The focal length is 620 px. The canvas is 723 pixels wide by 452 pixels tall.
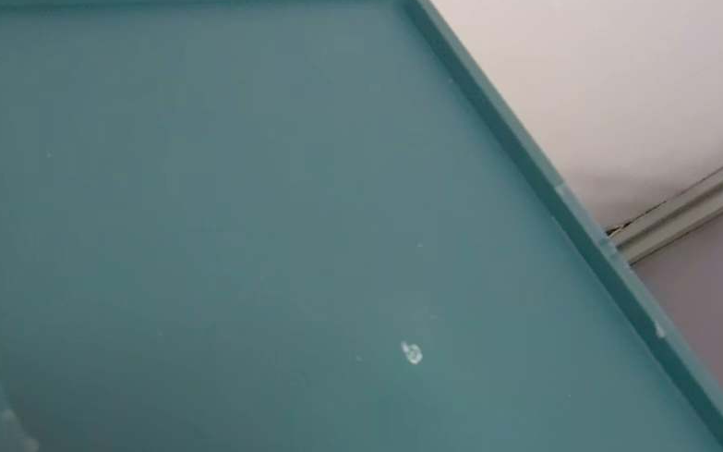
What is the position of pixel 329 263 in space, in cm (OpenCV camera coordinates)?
(-0.8, 0.8, 14.1)

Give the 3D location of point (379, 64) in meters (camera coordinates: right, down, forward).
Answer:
(0.003, -0.046, 0.200)

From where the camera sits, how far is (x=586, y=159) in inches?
22.42

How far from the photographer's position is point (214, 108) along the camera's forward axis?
14.4 centimetres

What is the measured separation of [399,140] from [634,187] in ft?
1.72

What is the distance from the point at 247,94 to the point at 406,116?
5.5 centimetres

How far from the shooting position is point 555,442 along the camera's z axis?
0.16m

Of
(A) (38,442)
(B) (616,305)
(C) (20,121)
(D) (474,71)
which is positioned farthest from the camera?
(D) (474,71)

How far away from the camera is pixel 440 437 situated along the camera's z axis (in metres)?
0.13

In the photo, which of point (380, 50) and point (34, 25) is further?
point (380, 50)

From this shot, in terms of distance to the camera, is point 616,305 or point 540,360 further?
point 616,305

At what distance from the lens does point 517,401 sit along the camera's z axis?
0.15m

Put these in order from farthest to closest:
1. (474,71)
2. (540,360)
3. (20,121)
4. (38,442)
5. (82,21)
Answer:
(474,71), (540,360), (82,21), (20,121), (38,442)

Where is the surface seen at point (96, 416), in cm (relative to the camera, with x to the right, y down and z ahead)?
(-4.1, 2.8, 9.0)

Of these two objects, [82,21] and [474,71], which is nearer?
[82,21]

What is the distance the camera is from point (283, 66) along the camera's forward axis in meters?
0.17

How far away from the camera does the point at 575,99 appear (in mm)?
485

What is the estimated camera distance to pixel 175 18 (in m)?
0.15

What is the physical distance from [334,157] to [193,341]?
0.07 metres

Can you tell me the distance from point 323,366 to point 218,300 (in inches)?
0.96

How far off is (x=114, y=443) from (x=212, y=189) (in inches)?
2.21

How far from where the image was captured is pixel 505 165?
0.680ft

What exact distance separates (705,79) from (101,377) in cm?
52.4
